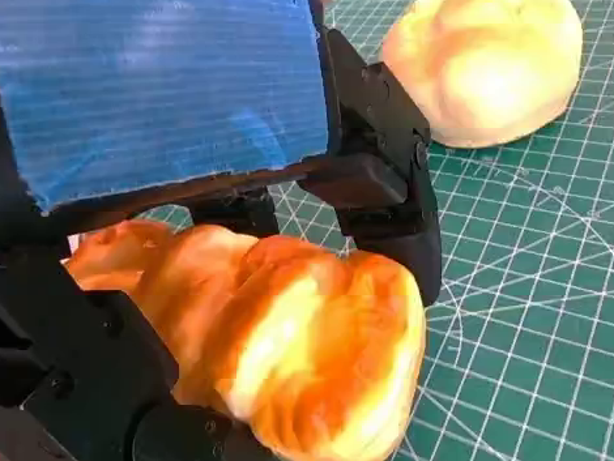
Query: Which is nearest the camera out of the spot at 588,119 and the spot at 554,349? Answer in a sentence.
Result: Comparing how far the spot at 588,119 and the spot at 554,349 are from the camera, the nearer is the spot at 554,349.
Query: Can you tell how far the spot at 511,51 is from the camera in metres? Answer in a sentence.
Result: In this image, the depth of the spot at 511,51 is roughly 0.181m.
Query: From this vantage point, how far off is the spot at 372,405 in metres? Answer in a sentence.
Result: As far as I can tell, the spot at 372,405 is 0.100m from the camera.
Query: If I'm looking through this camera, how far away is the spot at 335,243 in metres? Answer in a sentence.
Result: Measured from the camera, the spot at 335,243 is 0.196m away.
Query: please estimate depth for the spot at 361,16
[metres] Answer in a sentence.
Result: The camera depth at the spot at 361,16 is 0.311m.
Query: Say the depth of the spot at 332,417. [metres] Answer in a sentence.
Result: From the viewpoint of this photo, the spot at 332,417 is 0.099m away.
